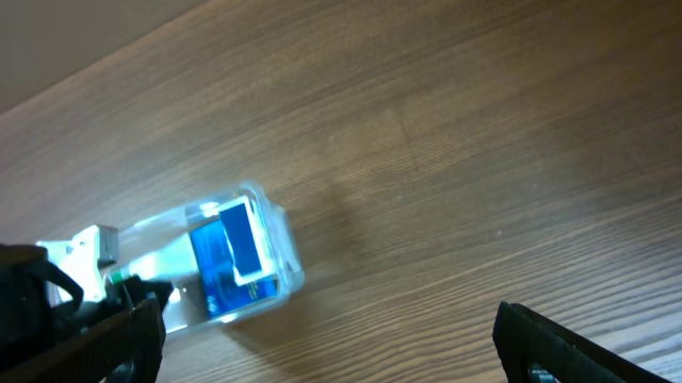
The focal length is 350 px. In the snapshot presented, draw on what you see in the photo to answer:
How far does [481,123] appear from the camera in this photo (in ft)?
1.372

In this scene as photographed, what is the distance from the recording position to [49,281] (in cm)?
26.7

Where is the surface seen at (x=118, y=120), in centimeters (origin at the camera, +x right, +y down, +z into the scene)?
(-33.9, -10.8, 53.2)

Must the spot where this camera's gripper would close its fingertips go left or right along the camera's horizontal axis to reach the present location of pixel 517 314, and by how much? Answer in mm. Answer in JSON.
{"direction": "right", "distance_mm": 45}

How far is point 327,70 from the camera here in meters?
0.472

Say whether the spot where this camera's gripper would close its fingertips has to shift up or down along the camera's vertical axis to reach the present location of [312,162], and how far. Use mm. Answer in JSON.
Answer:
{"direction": "up", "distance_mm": 72}

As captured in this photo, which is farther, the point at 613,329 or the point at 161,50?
the point at 161,50

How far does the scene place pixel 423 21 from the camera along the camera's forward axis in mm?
455

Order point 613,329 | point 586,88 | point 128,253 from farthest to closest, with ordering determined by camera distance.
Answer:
1. point 128,253
2. point 586,88
3. point 613,329

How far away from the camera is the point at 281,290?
1.314 ft

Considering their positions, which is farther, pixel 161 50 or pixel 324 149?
pixel 161 50

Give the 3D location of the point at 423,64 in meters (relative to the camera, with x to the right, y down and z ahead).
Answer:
(0.111, -0.163, 0.445)

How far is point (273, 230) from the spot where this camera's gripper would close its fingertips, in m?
0.281

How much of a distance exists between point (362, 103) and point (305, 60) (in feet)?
0.353

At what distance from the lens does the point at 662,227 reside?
36.3 cm

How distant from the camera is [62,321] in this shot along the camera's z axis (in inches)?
11.36

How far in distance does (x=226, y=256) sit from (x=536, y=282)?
355 mm

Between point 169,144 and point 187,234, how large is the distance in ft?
0.457

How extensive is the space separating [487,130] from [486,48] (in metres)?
0.108

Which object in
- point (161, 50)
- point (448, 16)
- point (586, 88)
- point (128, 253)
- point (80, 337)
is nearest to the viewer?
point (80, 337)

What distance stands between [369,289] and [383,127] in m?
0.203

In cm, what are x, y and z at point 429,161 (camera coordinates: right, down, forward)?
(11.3, -3.6, 42.4)

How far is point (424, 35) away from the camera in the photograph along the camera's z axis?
45.1 cm

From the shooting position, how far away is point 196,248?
1.413 feet

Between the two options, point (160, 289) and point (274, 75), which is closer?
point (160, 289)

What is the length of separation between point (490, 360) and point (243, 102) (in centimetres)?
44.8

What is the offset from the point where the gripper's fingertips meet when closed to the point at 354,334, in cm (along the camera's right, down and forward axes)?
(2.0, 13.7, 31.4)
